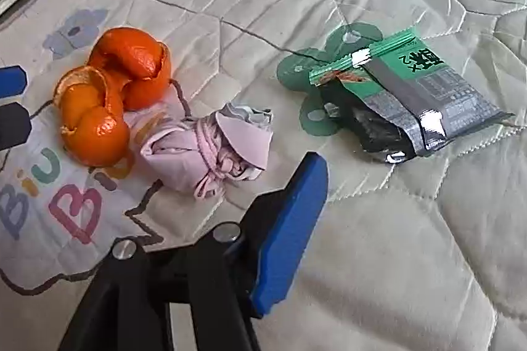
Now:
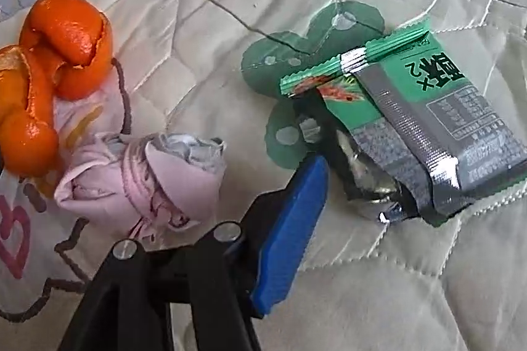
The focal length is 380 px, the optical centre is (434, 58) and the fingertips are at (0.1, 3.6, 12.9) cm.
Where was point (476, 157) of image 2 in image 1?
[455, 112]
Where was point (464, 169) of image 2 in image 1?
[446, 120]
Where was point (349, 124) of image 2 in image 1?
[361, 95]
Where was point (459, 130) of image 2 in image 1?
[440, 94]
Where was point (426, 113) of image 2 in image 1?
[416, 85]
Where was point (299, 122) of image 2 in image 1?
[324, 105]
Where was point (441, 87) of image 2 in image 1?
[426, 69]
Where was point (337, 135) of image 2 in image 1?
[353, 111]
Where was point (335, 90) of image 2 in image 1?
[349, 76]
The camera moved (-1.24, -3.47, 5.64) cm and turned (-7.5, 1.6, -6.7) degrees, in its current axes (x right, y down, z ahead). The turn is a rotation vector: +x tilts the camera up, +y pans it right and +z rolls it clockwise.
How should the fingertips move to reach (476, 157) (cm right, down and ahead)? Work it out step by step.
Match in image 1: (455, 112)
Lens distortion: small
Without the rotation = (455, 112) rotated by (7.5, -1.6, 6.7) degrees = (441, 63)
Parallax in y = 63 - 157 = -94 px
Pixels from centre = 63 - 58 = 5 px
Depth = (focal length · move down - pixels from centre · move ahead) / parallax = (380 · (-3.47) - 5 · 5.64) / (-94) = (-1318.6 - 28.2) / (-94) = -1346.8 / (-94) = 14.3 cm
Right of the camera = (x - centre x) · depth / focal length = (476 - 434) · 14.3 / 380 = 1.6 cm
Down from the camera = (y - centre y) · depth / focal length = (157 - 58) · 14.3 / 380 = 3.7 cm
Offset = (right, down, depth) - fingertips = (1.6, 3.7, 14.3) - (0.1, 3.6, 12.9) = (1.5, 0.1, 1.4) cm
Would the fingertips close on that exact spot? maybe
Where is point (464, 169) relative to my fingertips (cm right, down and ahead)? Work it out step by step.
Match in image 1: (446, 120)
Lens distortion: small
Without the rotation = (446, 120) rotated by (7.5, -1.6, 6.7) degrees = (431, 70)
Parallax in y = 70 - 169 = -99 px
Pixels from centre = 70 - 58 = 12 px
Depth = (focal length · move down - pixels from centre · move ahead) / parallax = (380 · (-3.47) - 12 · 5.64) / (-99) = (-1318.6 - 67.68) / (-99) = -1386.28 / (-99) = 14.0 cm
Right of the camera = (x - centre x) · depth / focal length = (464 - 434) · 14.0 / 380 = 1.1 cm
Down from the camera = (y - centre y) · depth / focal length = (169 - 58) · 14.0 / 380 = 4.1 cm
Offset = (right, down, depth) - fingertips = (1.1, 4.1, 14.0) - (0.1, 3.6, 12.9) = (1.0, 0.5, 1.1) cm
Would the fingertips close on that exact spot? maybe
